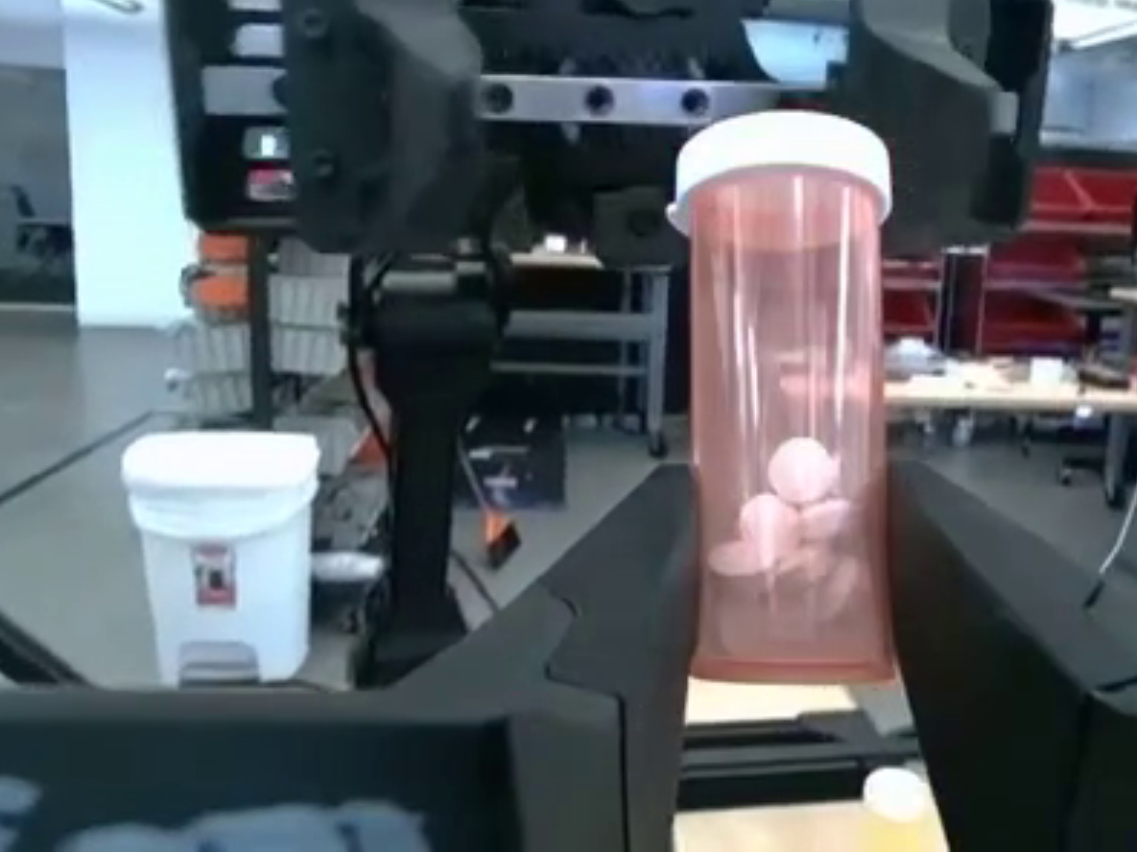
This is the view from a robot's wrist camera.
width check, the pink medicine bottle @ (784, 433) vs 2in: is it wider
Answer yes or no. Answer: No
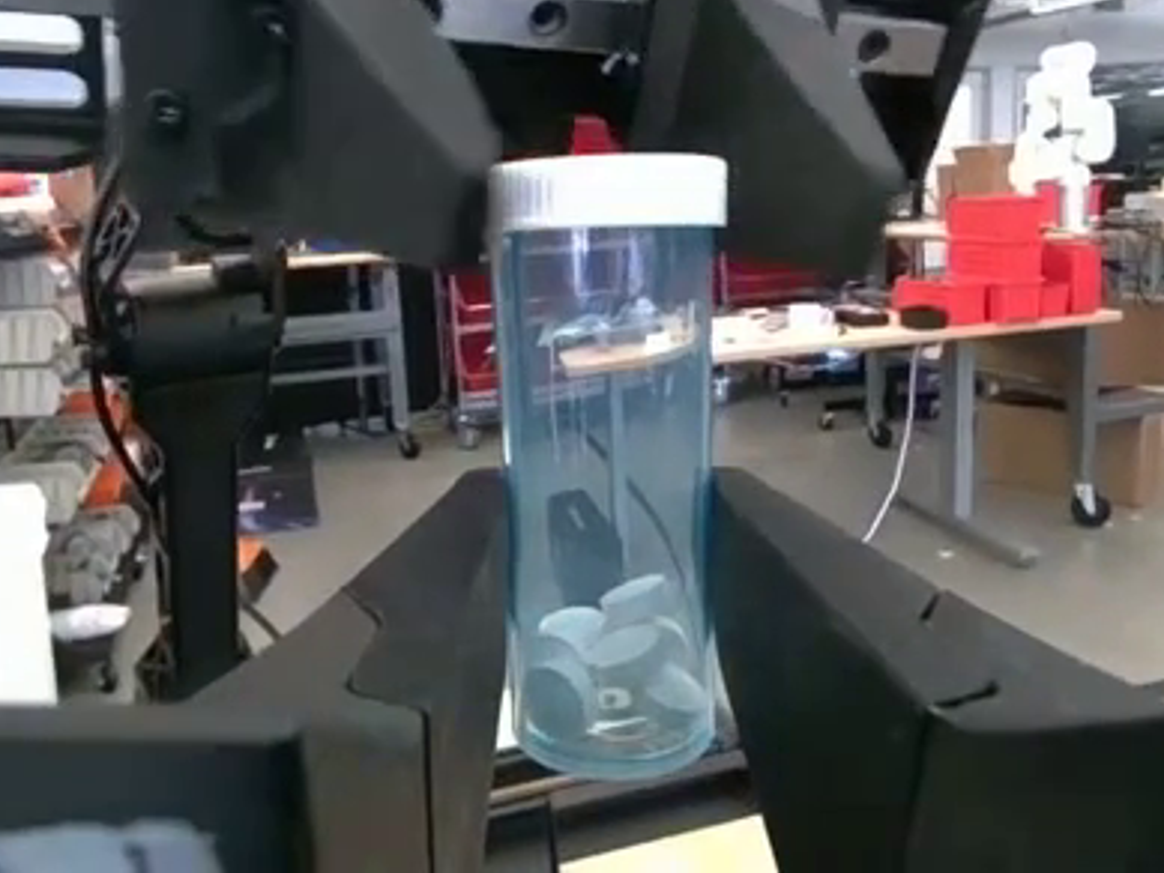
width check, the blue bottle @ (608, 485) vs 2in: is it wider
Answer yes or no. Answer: No
